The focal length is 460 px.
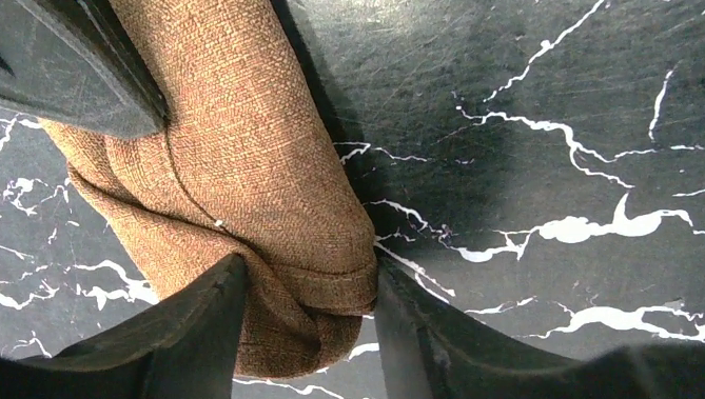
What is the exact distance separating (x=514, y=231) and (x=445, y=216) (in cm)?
2.0

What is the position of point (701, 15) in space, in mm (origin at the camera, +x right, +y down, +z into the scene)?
(73, -39, 103)

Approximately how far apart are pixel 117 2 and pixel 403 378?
11.2 cm

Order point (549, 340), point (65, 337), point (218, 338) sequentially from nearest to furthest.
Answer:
point (218, 338) < point (549, 340) < point (65, 337)

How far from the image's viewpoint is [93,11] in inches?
4.01

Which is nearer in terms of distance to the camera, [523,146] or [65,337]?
[523,146]

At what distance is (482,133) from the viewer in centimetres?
12.4

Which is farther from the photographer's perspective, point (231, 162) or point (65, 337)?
point (65, 337)

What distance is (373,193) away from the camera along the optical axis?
0.456 ft

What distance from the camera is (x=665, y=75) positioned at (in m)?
0.109

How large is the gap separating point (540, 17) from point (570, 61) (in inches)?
0.51

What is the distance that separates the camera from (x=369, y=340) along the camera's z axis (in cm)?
17.0

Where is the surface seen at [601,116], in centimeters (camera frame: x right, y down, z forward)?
(6.0, -2.0, 11.6)

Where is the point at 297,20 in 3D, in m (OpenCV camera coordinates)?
(-0.014, -0.047, 0.119)

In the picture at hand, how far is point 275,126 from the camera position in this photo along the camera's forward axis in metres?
0.117

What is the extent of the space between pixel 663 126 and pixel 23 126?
197 mm

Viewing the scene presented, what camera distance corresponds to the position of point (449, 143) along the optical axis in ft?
0.417

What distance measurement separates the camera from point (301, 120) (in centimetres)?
11.8

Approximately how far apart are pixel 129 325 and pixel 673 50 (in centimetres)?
13.0

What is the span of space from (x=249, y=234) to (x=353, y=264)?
0.107 ft

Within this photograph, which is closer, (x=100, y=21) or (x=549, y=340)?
(x=100, y=21)

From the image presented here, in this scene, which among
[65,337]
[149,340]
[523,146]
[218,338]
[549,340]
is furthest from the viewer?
[65,337]

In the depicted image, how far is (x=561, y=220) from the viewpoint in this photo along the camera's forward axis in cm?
13.1
